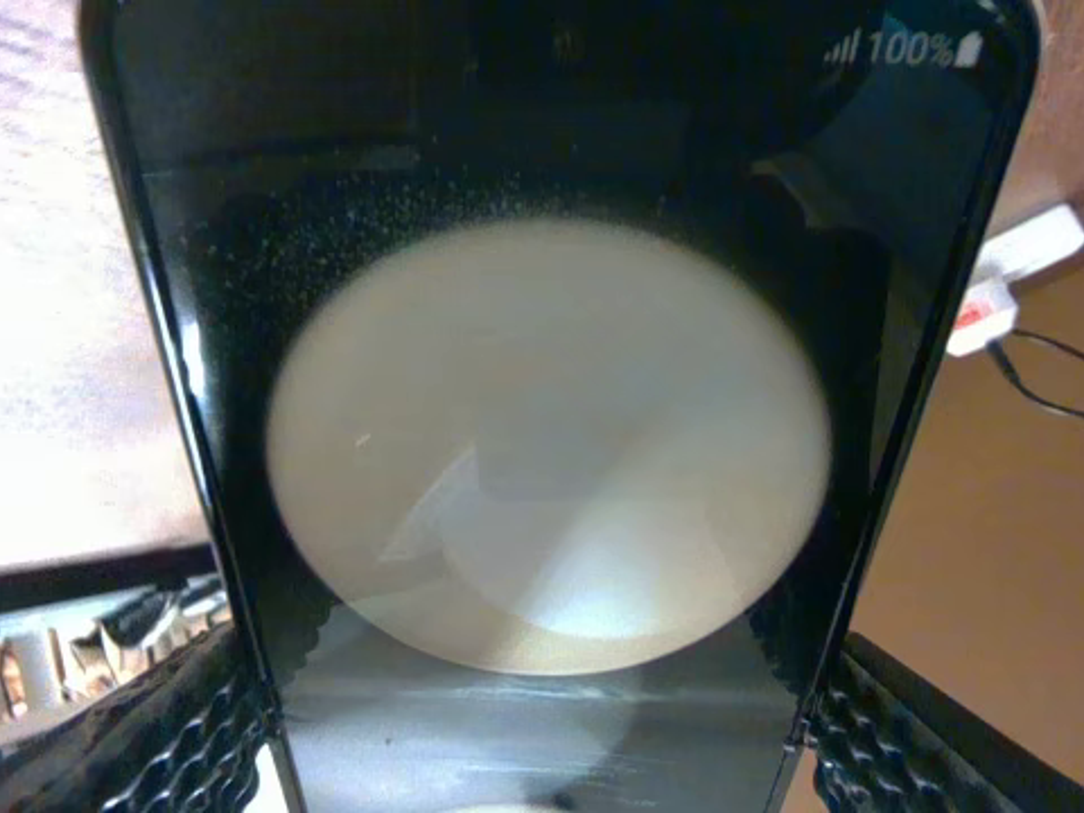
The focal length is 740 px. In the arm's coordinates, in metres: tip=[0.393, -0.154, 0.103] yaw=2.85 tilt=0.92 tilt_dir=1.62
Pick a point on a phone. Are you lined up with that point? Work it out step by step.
Phone: at (362, 147)
Where the gripper would land if it went straight down: (544, 666)
Gap right in the picture ≈ 0.004 m
Gap up in the picture ≈ 0.048 m
Picture right, in the arm's axes = (cos(yaw), sin(yaw)) = (cos(2.85), sin(2.85)) = (-0.958, 0.287)
Picture up, in the arm's axes = (-sin(yaw), cos(yaw)) = (-0.287, -0.958)
Move = gap right × picture right + gap up × picture up = 0.004 × (-0.958, 0.287) + 0.048 × (-0.287, -0.958) = (-0.018, -0.045) m
Target = tip + move = (0.393, -0.154) + (-0.018, -0.045) = (0.375, -0.199) m
Length of the move = √((-0.018)² + (-0.045)²) = 0.048 m
Lined up (within 0.02 m)? 0.048 ≥ 0.02, so no
